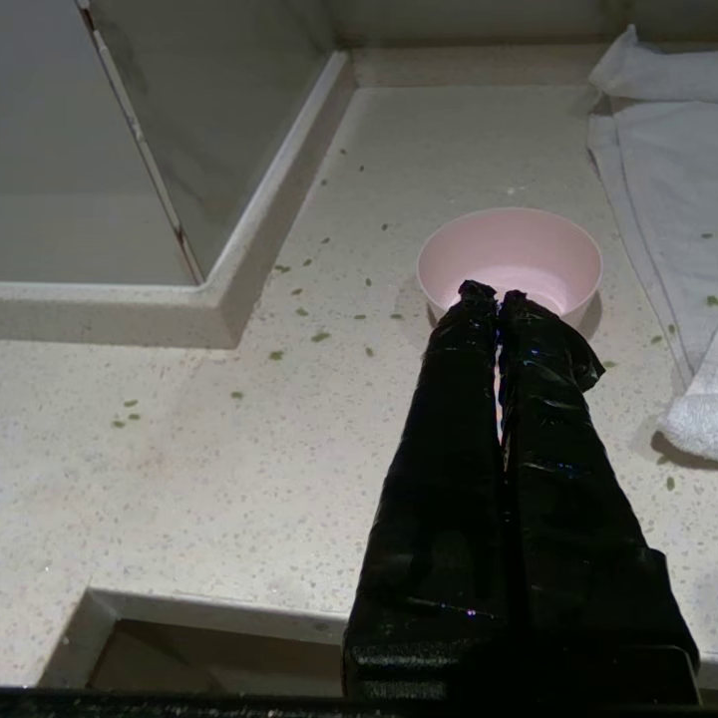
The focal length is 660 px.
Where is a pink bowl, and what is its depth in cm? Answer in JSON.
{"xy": [514, 247], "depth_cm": 46.1}
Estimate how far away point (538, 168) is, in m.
0.56
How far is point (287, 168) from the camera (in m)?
0.53
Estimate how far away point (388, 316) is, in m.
0.45
